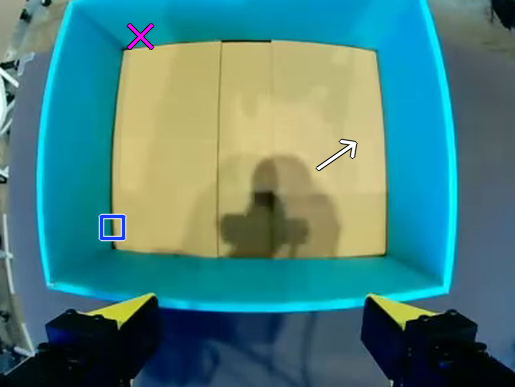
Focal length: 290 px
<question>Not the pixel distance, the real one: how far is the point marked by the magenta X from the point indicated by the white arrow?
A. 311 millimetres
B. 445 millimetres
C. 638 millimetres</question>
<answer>A. 311 millimetres</answer>
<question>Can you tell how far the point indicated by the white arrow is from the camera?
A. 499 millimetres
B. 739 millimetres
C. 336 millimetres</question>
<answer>C. 336 millimetres</answer>
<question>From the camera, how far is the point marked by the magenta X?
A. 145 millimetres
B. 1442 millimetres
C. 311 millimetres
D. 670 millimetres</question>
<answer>C. 311 millimetres</answer>
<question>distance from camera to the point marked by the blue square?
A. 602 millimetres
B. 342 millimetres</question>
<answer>B. 342 millimetres</answer>
